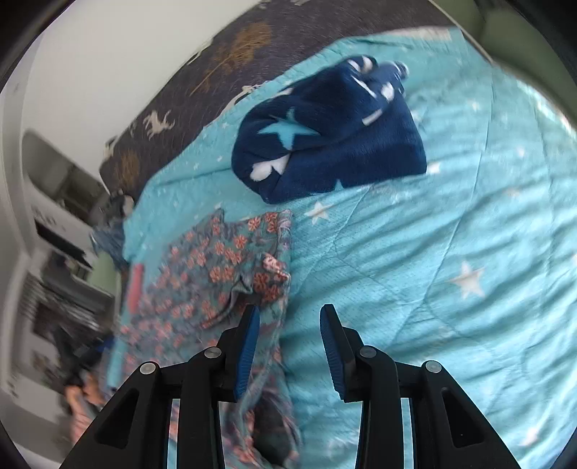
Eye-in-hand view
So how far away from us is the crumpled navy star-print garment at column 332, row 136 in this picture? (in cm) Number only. 17.3
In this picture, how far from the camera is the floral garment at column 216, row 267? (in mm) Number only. 271
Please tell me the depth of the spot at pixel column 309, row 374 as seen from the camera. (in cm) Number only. 14.4
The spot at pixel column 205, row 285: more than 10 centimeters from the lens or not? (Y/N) Y
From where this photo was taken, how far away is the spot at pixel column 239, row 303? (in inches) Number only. 8.3
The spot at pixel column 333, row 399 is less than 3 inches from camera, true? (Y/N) N
